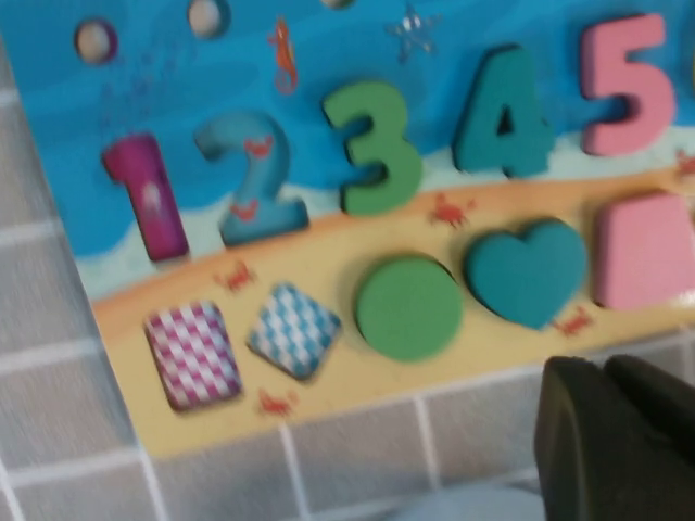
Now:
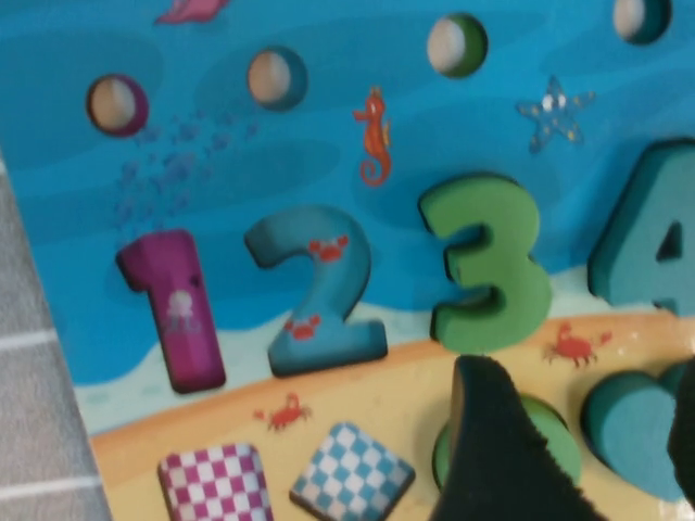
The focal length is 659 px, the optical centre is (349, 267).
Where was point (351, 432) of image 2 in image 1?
[289, 292]
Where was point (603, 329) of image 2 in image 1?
[469, 197]
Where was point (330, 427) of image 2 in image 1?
[273, 288]
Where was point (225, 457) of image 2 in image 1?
[195, 316]
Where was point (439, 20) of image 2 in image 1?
out of view
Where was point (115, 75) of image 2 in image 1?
[94, 19]
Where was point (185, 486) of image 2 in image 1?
[166, 342]
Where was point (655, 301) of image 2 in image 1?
[504, 169]
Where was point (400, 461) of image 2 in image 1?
[329, 314]
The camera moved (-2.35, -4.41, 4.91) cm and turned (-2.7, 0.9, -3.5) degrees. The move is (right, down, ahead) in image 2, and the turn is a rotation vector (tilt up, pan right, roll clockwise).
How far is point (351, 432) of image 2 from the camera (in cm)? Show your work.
Match in image 1: (289, 292)
Lens distortion: small
Corrected for the turn = (289, 292) rotated by (2.7, -0.9, 3.5) degrees = (278, 257)
Shift in y = 257 − 432 = -175 px
Pixels from centre = 257 − 267 = -10 px
Depth = (focal length × move down − pixels from centre × move ahead) ÷ shift = (659 × (-4.41) − (-10) × 4.91) ÷ (-175) = (-2906.19 − (-49.1)) ÷ (-175) = -2857.09 ÷ (-175) = 16.3 cm
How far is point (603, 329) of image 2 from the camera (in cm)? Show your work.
Match in image 1: (469, 197)
Lens distortion: small
Corrected for the turn = (469, 197) rotated by (2.7, -0.9, 3.5) degrees = (464, 173)
Shift in y = 173 − 329 = -156 px
Pixels from centre = 173 − 267 = -94 px
Depth = (focal length × move down − pixels from centre × move ahead) ÷ shift = (659 × (-4.41) − (-94) × 4.91) ÷ (-156) = (-2906.19 − (-461.54)) ÷ (-156) = -2444.65 ÷ (-156) = 15.7 cm
